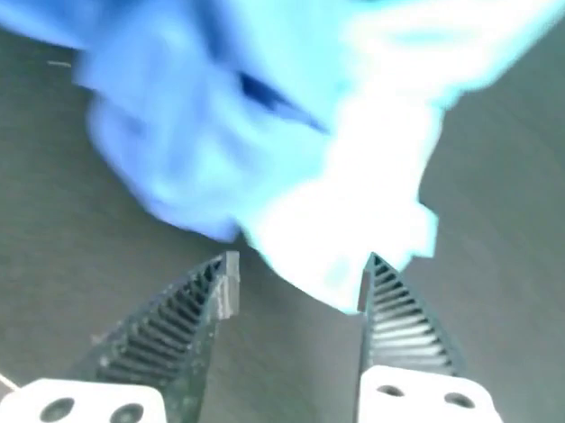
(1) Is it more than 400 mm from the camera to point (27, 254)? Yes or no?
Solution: No
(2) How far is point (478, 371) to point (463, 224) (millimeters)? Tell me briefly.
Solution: Somewhere around 75 mm.
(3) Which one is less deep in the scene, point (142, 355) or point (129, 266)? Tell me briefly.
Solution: Going with point (142, 355).
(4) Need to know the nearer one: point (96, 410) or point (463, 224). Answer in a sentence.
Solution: Point (96, 410) is in front.
